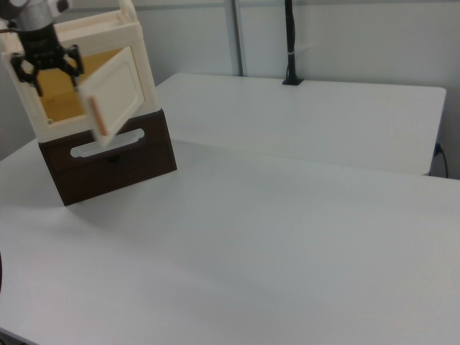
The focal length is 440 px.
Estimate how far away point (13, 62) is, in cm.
92.6
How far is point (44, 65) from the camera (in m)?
0.950
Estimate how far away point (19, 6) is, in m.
0.759
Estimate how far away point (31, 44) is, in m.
0.886
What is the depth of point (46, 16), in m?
0.863
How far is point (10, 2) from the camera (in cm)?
73.9
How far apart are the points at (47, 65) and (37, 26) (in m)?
0.107
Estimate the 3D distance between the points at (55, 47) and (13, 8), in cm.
16.8
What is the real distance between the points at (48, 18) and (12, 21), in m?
0.066
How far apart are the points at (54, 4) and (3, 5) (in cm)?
15.6
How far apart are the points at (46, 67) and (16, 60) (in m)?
0.060
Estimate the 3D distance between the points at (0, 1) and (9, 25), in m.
0.127
